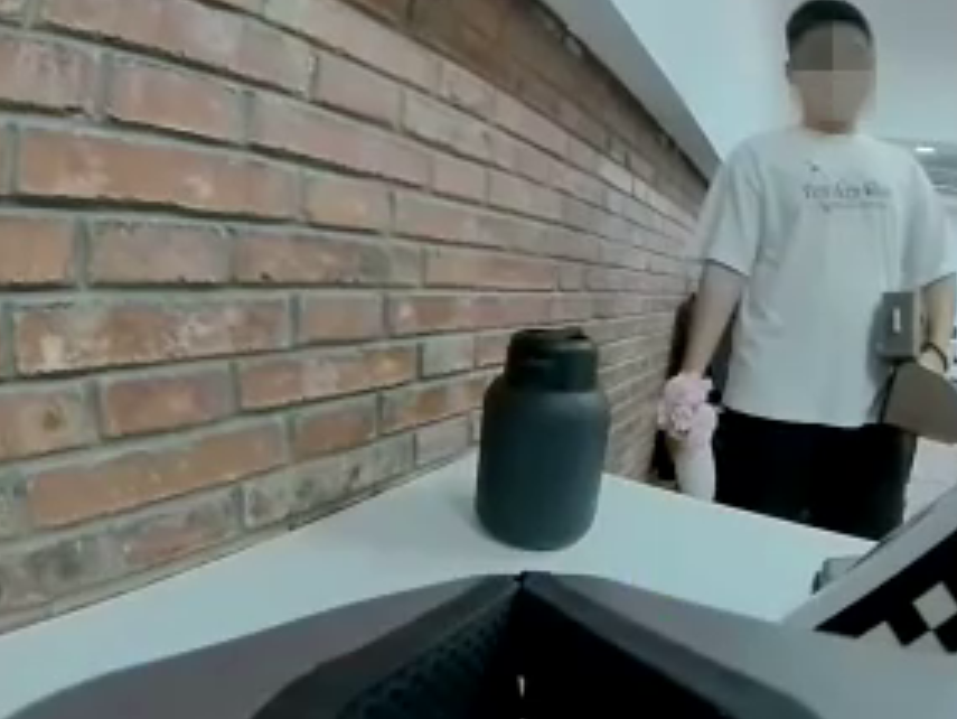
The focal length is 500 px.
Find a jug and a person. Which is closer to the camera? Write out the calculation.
Jug: at (538, 441), depth ~ 47.9 cm
Person: at (814, 317), depth ~ 90.3 cm
Depths: 47.9 < 90.3
Closer to the camera: jug
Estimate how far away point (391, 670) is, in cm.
7.0
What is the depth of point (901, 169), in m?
0.893
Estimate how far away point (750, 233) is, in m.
0.981
